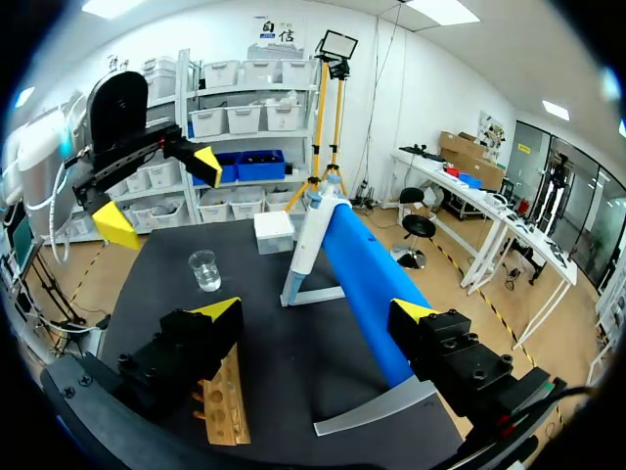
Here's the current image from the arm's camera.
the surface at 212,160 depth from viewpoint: 16.2 cm.
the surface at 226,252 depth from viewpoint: 56.7 cm.
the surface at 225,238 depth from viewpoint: 62.0 cm.
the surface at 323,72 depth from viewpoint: 129.4 cm.
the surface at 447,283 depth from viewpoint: 153.8 cm.
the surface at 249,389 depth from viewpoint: 25.9 cm.
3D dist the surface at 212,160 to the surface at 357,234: 15.9 cm.
